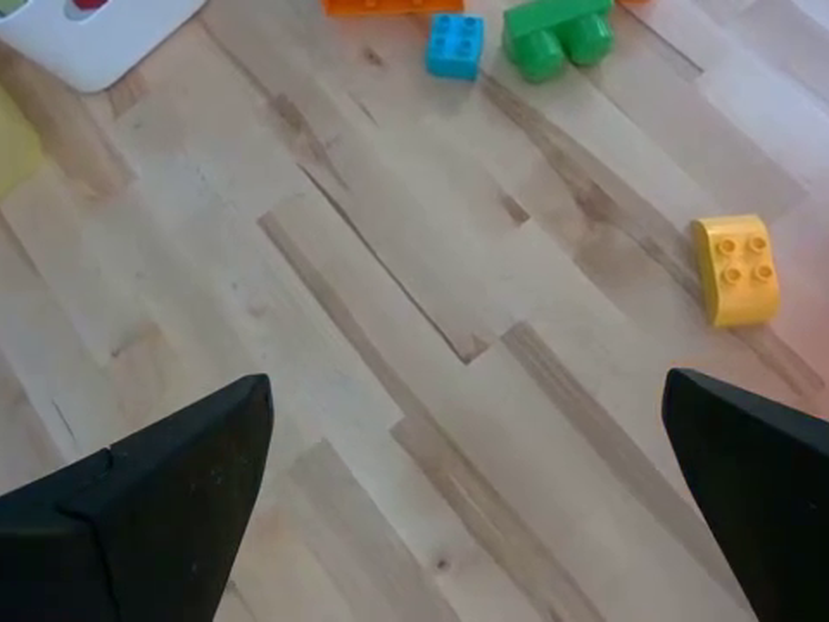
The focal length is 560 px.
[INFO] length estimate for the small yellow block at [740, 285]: 5.9cm
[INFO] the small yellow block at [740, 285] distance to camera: 29.8cm
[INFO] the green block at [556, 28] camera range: 33.5cm
